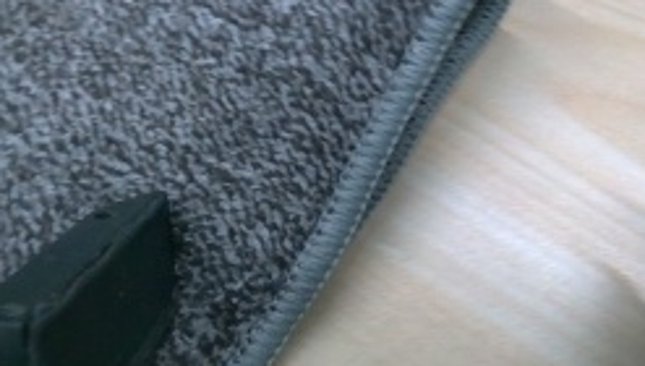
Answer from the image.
Of the point at (628,349) and the point at (84,304), the one with the larger depth is the point at (628,349).
Measured point to point, the point at (481,30) and the point at (622,150) are 1.7 inches apart.
From where the picture was taken, the point at (424,294) is about 4.0 inches away.
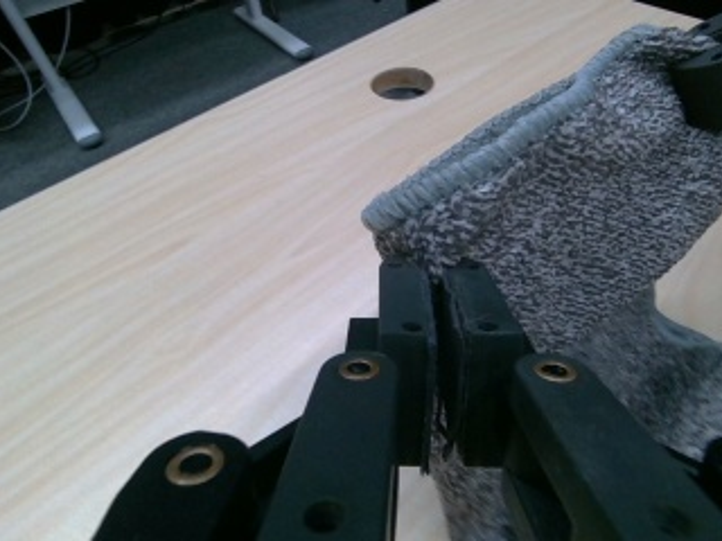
Of the point at (619,228) and the point at (82,382), the one with the larger depth is the point at (82,382).
Measured point to point, the point at (48,368) and the point at (71,460) are 2.1 inches apart.
From where the picture was taken, the point at (107,237) is about 12.0 inches away.
